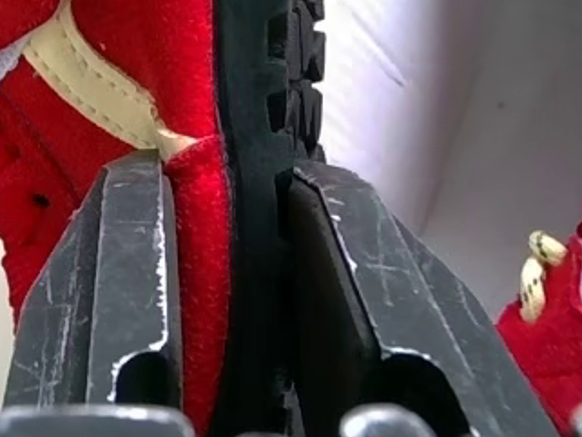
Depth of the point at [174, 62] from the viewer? 9 centimetres.
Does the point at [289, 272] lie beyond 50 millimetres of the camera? Yep.
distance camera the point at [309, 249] 8 centimetres.
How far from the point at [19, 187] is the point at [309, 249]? 6 centimetres.
